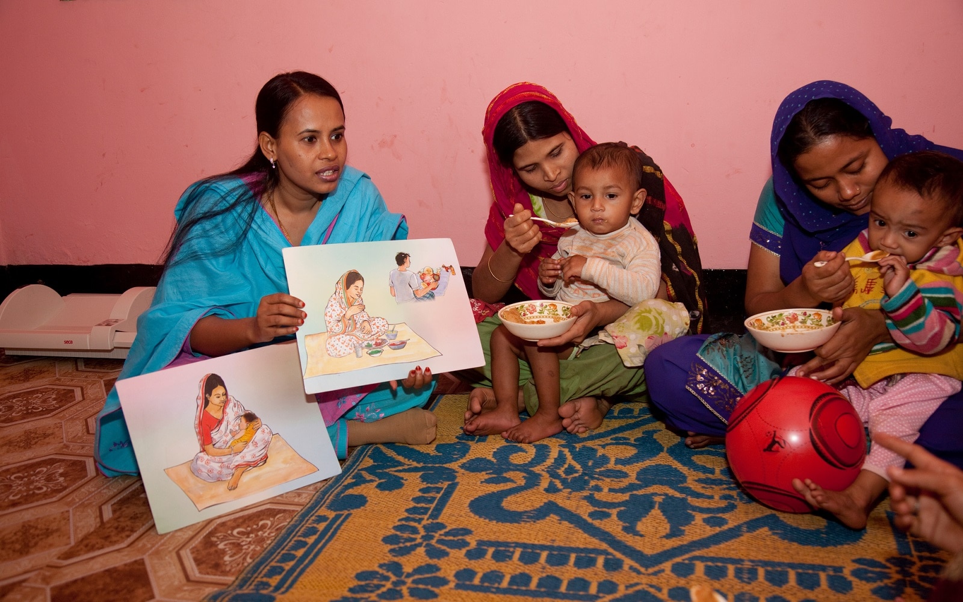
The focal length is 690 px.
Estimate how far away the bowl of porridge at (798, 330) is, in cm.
178.8
